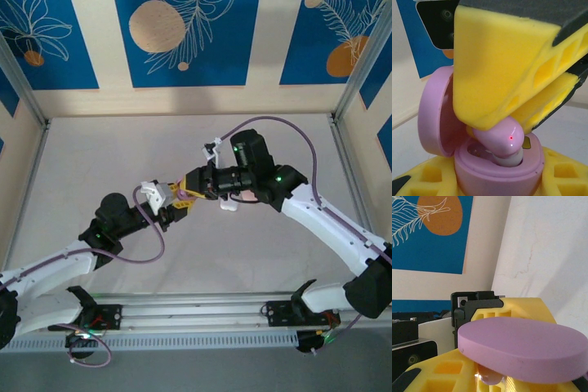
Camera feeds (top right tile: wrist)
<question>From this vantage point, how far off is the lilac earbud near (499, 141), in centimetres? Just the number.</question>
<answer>5.3</answer>
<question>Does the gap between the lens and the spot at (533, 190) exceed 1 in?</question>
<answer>Yes.</answer>
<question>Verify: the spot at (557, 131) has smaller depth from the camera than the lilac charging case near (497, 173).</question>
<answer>No.</answer>
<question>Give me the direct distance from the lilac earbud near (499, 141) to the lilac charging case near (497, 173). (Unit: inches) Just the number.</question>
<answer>0.5</answer>
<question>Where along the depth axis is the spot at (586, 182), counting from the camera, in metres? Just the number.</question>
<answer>0.054</answer>
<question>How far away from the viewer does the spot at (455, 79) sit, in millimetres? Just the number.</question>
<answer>54</answer>
